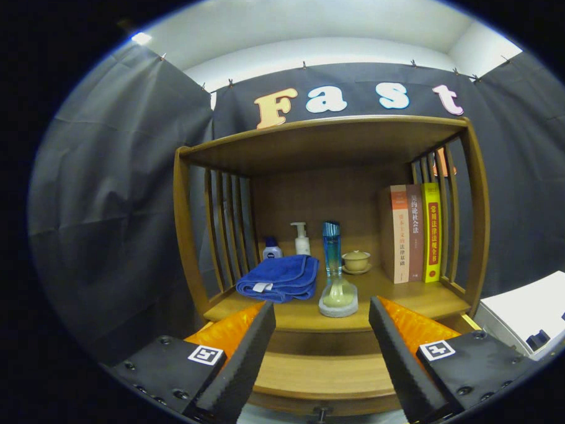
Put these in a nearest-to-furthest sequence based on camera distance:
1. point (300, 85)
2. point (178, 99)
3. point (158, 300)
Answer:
point (158, 300), point (178, 99), point (300, 85)

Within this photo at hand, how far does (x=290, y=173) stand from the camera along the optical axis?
0.707m

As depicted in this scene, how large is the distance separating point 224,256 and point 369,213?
484 millimetres

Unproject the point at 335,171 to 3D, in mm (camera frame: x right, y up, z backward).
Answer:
(178, 160, -666)

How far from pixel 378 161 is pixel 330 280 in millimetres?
450

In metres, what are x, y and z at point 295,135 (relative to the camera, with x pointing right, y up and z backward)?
(0.019, 0.168, -0.367)

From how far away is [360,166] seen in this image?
2.112 feet

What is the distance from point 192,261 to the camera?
40.0cm

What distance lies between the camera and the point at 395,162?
0.586m

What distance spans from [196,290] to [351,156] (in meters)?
0.551

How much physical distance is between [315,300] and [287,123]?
17.09 inches

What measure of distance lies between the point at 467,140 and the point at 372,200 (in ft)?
1.351

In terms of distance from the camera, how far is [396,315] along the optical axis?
0.098 meters

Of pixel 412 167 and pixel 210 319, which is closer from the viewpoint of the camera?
pixel 210 319

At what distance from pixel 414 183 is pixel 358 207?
219 millimetres

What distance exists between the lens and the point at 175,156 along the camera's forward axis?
403mm

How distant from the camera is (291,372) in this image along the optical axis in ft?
0.937

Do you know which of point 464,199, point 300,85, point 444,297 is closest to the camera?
point 444,297

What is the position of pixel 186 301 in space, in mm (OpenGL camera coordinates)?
(-502, -485, -839)

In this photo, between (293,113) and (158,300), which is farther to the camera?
(293,113)

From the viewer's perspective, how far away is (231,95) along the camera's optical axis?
136.1 cm

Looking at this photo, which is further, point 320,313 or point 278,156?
point 278,156

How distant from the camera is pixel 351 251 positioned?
0.646 m
